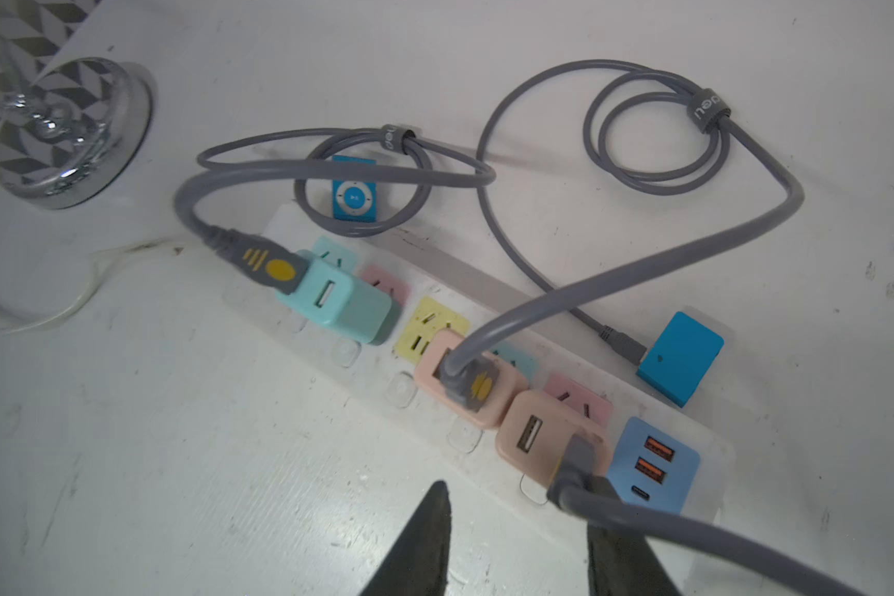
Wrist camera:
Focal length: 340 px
The pink adapter at pixel 536,437 sits 3.1 cm from the gripper's fingertips.
Measured from the fingertips, the white power strip at pixel 347,353 is 13.3 cm away.
